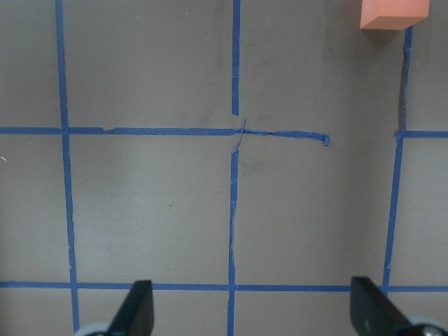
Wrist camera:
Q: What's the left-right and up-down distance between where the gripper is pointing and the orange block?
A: 17.4 centimeters to the right / 22.0 centimeters up.
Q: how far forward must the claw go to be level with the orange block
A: Approx. 25.8 centimeters.
